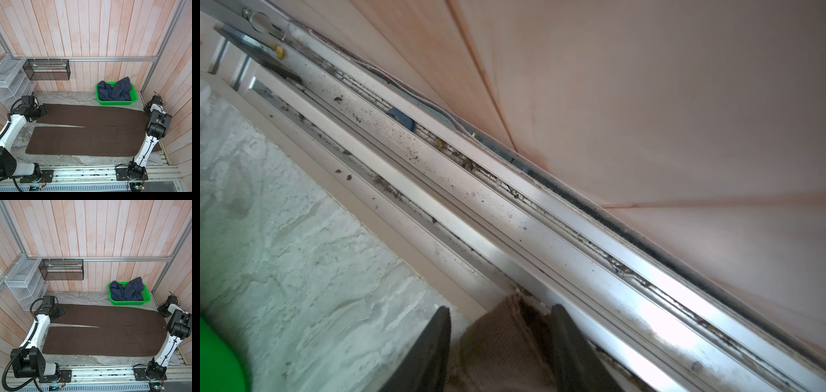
> What about the aluminium rail at (538,218), within 3.7 centimeters of the jaw tips? (Y/N)
N.
